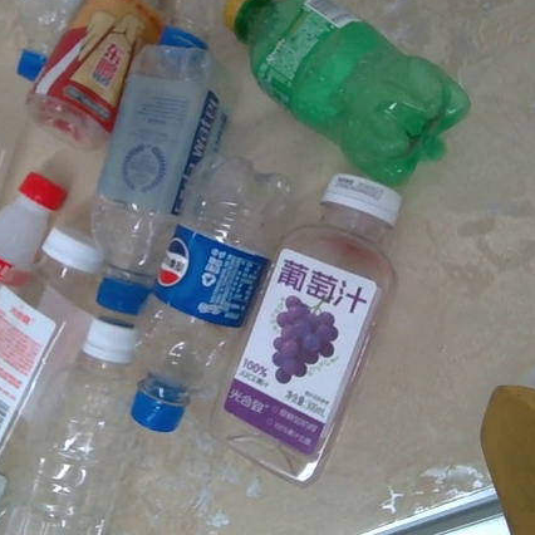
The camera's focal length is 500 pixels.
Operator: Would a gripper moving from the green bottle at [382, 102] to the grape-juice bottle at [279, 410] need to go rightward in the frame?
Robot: no
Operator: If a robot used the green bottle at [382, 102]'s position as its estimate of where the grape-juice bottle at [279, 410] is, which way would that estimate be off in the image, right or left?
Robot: right
